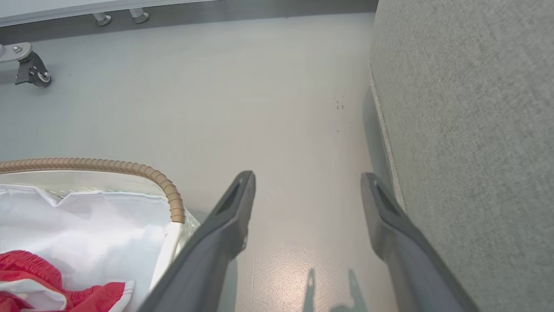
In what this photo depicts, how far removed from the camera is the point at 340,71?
1.622 feet

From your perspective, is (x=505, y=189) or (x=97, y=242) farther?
(x=97, y=242)

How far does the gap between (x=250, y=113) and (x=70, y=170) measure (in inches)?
10.44

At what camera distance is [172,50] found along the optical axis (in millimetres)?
579

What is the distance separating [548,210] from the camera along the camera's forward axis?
9.4 cm

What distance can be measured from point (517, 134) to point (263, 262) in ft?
1.021

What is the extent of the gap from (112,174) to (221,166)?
0.167 metres

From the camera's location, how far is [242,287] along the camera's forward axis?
33.8 centimetres

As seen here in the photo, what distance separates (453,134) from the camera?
152 millimetres

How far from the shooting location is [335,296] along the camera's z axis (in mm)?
320

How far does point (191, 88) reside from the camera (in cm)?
51.8

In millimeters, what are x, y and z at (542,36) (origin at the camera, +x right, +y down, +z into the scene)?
(114, -51, 101)

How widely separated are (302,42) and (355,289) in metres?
0.462

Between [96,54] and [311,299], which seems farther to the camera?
[96,54]

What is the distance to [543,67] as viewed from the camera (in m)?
0.099

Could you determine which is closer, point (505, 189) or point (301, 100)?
point (505, 189)

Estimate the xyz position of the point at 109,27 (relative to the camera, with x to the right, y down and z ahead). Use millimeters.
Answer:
(-399, -305, 648)
